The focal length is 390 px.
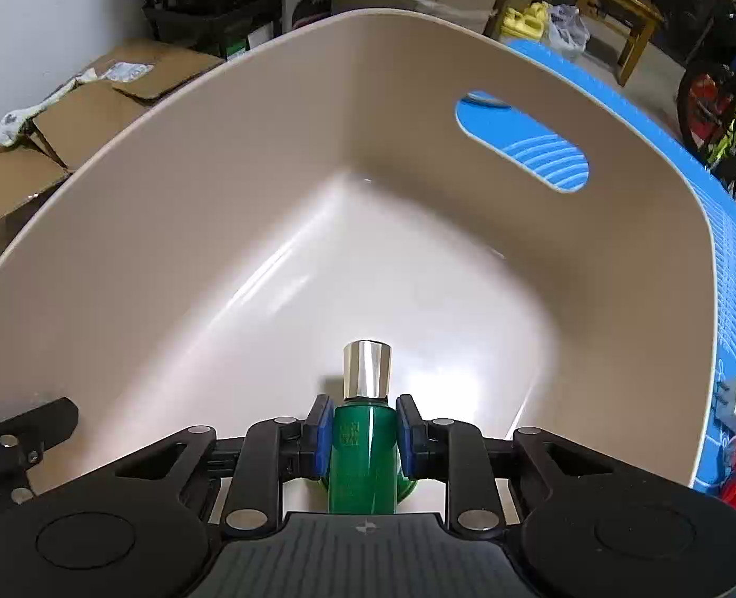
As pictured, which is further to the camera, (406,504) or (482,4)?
(482,4)

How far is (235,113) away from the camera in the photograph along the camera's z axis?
0.472 ft

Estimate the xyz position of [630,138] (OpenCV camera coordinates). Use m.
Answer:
(0.128, -0.080, 0.150)

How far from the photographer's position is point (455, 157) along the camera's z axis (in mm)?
223

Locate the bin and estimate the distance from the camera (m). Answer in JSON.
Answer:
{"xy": [156, 197], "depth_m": 0.132}

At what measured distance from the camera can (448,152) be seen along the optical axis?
22.3 cm

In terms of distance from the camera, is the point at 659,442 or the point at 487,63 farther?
the point at 487,63

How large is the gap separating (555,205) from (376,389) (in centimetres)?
15.1

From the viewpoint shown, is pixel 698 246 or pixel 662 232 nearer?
pixel 698 246

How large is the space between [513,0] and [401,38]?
4.262 ft

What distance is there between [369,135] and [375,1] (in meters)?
0.73

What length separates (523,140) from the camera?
1.014 ft

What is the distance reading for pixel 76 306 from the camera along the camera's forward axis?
0.386ft

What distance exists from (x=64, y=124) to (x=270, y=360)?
71.5 cm

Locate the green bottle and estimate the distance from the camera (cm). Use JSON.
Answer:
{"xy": [364, 451], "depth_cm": 12.6}

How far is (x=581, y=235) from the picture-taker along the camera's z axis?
0.20 metres

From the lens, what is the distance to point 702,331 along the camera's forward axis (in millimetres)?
109

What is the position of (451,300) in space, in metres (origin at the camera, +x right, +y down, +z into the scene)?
(0.050, 0.001, 0.232)

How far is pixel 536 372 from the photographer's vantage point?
0.21 meters
